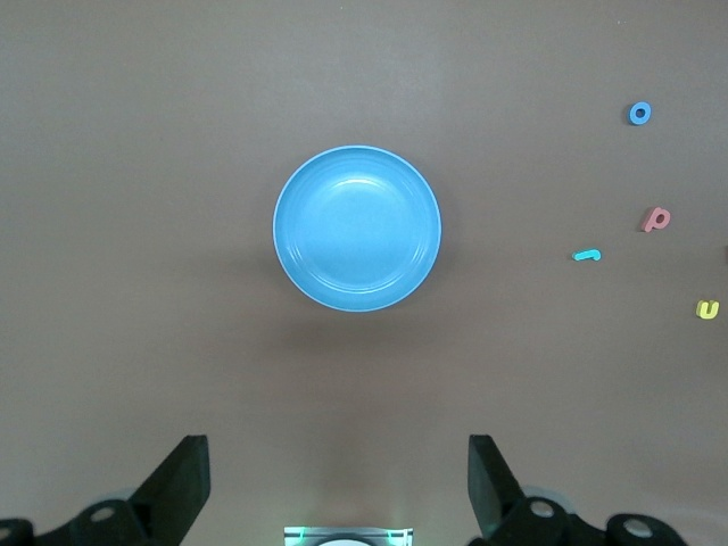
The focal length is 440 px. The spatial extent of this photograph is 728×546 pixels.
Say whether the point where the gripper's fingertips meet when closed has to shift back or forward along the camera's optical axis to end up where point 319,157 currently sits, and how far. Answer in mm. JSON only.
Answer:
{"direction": "forward", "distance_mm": 336}

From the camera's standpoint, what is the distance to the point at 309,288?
540mm

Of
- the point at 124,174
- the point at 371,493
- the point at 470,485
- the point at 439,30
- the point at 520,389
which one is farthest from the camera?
the point at 371,493

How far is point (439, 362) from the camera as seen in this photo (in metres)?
0.591

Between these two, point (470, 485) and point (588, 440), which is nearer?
point (470, 485)

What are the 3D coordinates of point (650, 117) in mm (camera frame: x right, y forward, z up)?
(333, 515, 189)

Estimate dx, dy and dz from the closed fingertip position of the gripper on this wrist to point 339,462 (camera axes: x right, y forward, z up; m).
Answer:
(-0.030, 0.464, -0.201)

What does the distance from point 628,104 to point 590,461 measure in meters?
0.489

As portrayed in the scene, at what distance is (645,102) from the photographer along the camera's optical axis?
507mm

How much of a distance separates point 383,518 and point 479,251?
0.421 metres

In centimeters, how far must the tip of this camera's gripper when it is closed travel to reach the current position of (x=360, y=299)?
38.6

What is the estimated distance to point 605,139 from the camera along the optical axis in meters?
0.521

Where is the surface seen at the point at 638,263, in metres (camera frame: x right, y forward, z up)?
(0.348, 0.562, 0.019)

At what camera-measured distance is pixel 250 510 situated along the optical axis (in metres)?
0.648

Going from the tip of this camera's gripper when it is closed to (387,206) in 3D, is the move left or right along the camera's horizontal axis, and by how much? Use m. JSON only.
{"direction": "right", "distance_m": 0.034}

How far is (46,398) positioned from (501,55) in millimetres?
725

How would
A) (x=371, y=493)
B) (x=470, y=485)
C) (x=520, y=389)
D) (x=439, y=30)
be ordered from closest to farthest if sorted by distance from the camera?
(x=470, y=485) < (x=439, y=30) < (x=520, y=389) < (x=371, y=493)

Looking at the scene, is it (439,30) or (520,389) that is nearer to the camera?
(439,30)

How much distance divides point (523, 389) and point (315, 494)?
336 mm

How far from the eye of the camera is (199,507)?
0.464 feet

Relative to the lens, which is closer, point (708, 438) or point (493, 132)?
point (493, 132)

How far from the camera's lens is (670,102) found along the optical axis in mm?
511

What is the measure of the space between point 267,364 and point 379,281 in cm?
18.7

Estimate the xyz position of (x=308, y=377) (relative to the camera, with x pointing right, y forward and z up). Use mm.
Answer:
(-79, 592, -133)

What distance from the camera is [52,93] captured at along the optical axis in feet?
1.616

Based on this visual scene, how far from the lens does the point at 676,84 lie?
0.506m

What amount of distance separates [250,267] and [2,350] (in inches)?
13.74
